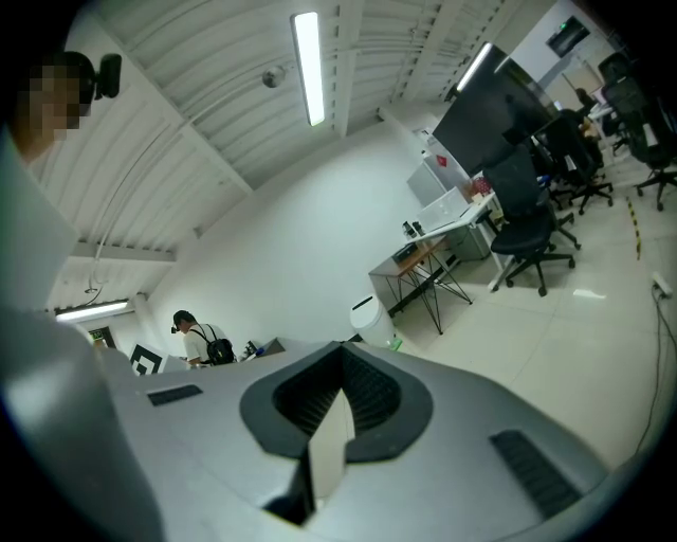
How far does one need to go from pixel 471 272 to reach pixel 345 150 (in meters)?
2.484

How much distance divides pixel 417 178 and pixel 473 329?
1897 millimetres

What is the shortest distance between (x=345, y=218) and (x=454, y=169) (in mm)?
1604

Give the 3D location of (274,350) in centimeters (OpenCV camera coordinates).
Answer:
(-84.9, 109.2, 185.0)

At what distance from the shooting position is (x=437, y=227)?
148.7cm

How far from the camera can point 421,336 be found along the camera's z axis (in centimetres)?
142.7

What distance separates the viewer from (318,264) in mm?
2119

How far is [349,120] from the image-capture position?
2102 mm

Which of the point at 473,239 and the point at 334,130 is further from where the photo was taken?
the point at 334,130

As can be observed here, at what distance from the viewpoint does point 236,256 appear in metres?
2.059

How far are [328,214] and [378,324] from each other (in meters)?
1.531

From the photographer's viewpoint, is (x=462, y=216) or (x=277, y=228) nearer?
(x=462, y=216)

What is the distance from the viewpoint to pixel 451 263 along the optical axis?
6.989 ft

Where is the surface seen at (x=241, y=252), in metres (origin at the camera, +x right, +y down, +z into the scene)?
(-1.397, -0.200, 2.064)

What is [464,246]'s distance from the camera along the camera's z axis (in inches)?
71.78

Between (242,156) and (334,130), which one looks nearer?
(242,156)

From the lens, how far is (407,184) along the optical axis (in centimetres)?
221.1

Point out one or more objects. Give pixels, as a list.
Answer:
- person [196,340]
